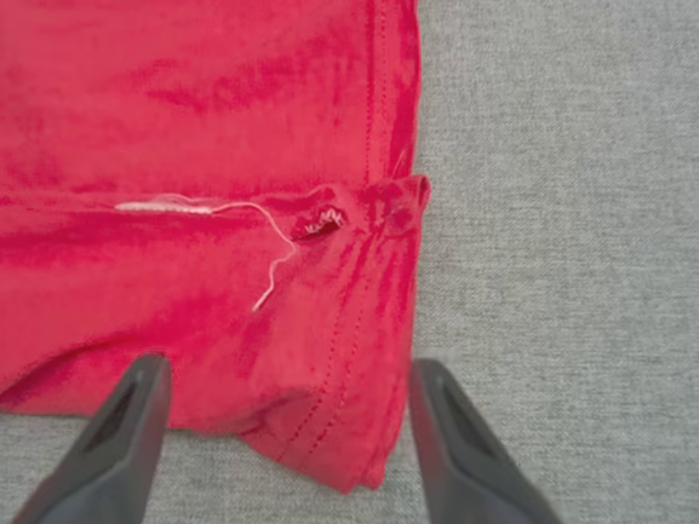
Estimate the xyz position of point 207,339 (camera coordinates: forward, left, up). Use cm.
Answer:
(15.3, 3.7, -2.0)

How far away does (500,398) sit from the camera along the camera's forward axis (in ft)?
0.502

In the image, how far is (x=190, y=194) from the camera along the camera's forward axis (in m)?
0.170

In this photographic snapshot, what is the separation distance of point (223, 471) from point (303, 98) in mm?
111

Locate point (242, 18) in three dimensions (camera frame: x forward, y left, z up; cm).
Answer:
(20.0, 3.5, 8.0)

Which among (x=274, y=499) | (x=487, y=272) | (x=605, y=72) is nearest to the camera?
(x=274, y=499)

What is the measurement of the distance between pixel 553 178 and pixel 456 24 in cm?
6.3

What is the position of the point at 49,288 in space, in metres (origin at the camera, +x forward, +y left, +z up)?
(0.157, 0.084, -0.007)

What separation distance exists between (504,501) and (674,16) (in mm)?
191

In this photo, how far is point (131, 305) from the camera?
0.155m

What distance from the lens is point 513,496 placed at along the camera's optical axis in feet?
0.246

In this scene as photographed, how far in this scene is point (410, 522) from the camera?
5.55 inches

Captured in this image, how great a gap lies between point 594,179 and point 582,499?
0.088 meters

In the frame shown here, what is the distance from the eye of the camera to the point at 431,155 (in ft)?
0.597

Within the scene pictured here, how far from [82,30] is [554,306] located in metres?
0.172

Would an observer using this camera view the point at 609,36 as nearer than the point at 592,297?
No

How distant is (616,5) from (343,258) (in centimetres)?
13.0

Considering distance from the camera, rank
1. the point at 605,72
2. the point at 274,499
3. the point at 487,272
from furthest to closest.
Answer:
1. the point at 605,72
2. the point at 487,272
3. the point at 274,499

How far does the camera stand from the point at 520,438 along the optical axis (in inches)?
5.88

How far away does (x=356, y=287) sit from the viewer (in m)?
0.152

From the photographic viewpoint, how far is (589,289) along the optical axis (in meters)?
0.166

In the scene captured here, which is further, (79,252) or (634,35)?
(634,35)

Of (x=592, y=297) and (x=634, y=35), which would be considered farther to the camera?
(x=634, y=35)
